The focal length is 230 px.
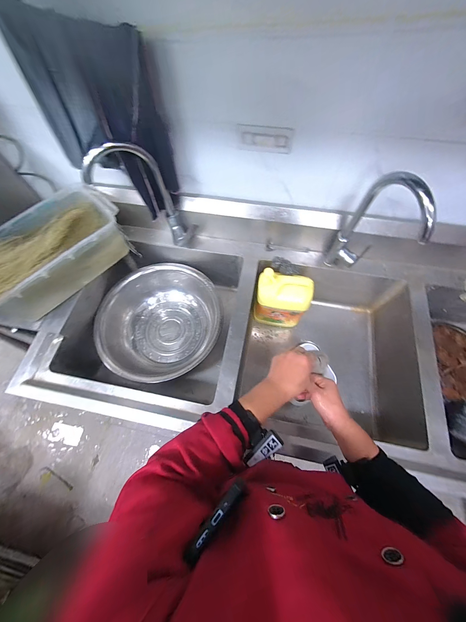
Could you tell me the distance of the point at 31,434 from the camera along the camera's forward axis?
135.9 centimetres

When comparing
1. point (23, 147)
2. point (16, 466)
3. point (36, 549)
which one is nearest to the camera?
point (23, 147)

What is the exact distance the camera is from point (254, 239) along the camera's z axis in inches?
35.19

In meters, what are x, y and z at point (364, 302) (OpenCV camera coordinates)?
(0.571, -0.035, 1.008)

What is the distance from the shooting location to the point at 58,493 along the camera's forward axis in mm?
1234

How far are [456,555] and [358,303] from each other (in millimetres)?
842

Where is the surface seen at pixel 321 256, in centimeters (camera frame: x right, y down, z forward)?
(32.6, -20.2, 85.6)

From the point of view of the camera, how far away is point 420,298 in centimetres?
75.1

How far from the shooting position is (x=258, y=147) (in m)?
0.611

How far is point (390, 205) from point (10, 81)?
1.153 metres

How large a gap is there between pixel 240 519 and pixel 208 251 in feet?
2.632

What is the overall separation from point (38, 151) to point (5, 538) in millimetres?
1794

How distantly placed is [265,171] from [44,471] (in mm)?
1839

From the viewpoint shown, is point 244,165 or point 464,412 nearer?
point 244,165

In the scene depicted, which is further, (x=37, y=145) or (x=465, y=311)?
(x=465, y=311)

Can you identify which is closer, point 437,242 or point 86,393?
point 86,393

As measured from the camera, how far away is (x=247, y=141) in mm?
604

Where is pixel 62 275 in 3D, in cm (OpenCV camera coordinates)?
(-52.0, -10.9, 70.5)

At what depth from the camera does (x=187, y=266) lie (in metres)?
0.949

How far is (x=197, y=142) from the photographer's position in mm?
612

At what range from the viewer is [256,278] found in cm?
81.6

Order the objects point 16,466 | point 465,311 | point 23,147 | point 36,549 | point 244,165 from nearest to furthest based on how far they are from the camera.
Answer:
1. point 244,165
2. point 23,147
3. point 465,311
4. point 36,549
5. point 16,466

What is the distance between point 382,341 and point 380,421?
28.7 centimetres
